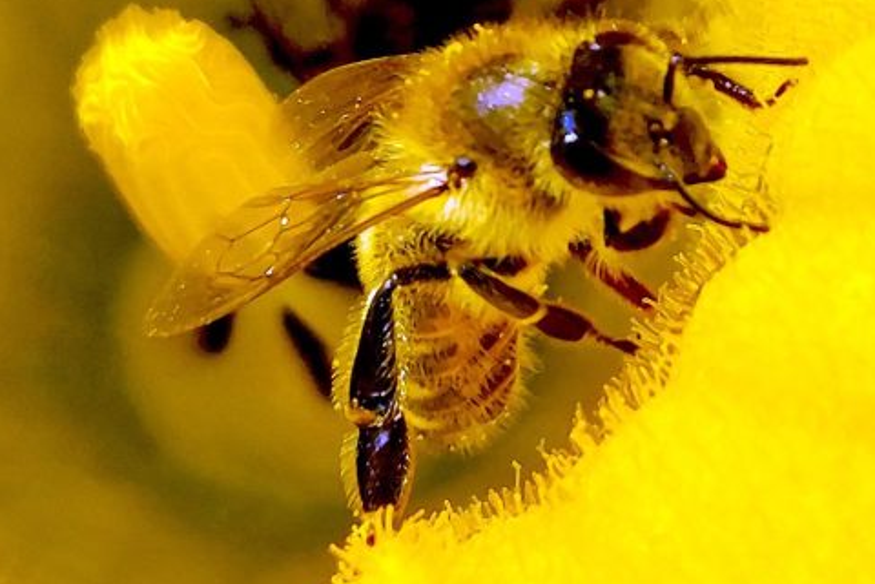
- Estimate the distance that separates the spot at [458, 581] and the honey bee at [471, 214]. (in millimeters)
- 12 millimetres
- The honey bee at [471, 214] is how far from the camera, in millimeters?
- 76 millimetres
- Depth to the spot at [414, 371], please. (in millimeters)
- 77 millimetres
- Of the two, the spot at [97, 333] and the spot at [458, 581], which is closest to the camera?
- The spot at [458, 581]
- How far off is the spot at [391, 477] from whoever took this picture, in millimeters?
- 77 millimetres
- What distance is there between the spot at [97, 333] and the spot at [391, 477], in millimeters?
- 17 millimetres
